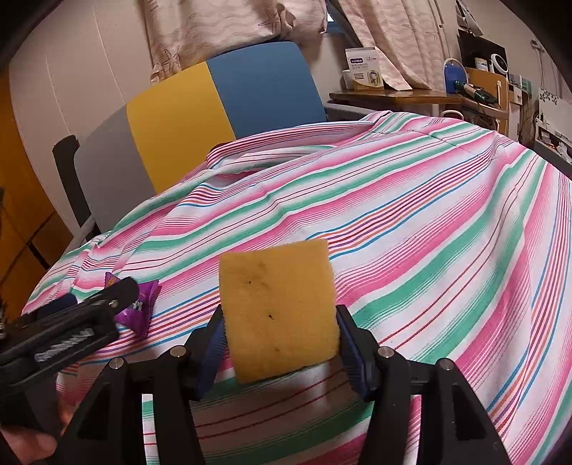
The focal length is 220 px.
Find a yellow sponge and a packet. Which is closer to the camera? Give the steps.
Yellow sponge: pixel (279, 308), depth ≈ 10.2 cm
Packet: pixel (139, 308), depth ≈ 15.5 cm
Compare the depths: 10.2 < 15.5
Answer: yellow sponge
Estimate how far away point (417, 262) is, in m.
0.137
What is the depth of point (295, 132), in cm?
36.9
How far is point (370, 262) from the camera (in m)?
0.151
